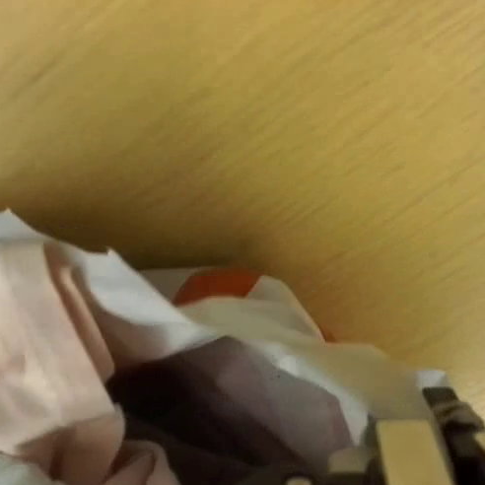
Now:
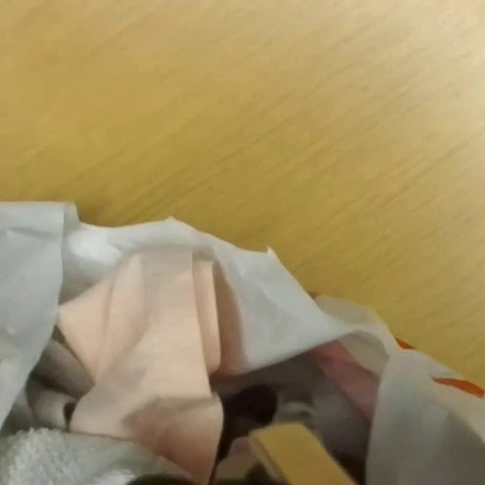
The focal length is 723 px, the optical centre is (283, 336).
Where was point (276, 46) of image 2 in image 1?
out of view
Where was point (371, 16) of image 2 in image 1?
out of view
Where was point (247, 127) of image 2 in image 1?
out of view
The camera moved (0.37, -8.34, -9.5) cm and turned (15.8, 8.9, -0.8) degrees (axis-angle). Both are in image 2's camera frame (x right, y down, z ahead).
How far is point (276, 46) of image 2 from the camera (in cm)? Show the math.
Match in image 1: out of view, so can't triangulate
Depth ≈ 31.1 cm
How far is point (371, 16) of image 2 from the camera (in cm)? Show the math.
Match in image 1: out of view, so can't triangulate
Depth ≈ 31.1 cm
